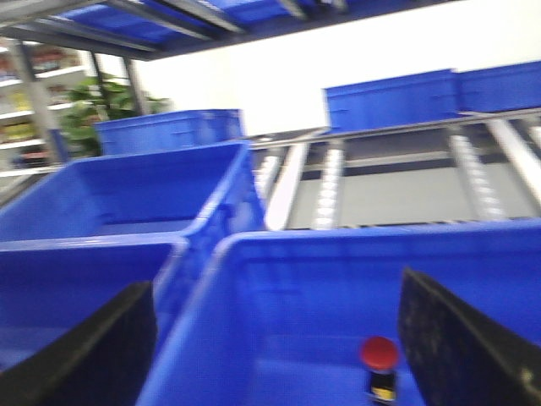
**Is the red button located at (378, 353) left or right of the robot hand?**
right

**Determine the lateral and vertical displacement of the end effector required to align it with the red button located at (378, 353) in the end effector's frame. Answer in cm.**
right: 10.7 / down: 23.1

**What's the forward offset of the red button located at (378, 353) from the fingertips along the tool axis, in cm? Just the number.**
24.6

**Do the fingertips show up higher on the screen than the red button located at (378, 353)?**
yes

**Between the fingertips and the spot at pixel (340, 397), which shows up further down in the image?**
the spot at pixel (340, 397)

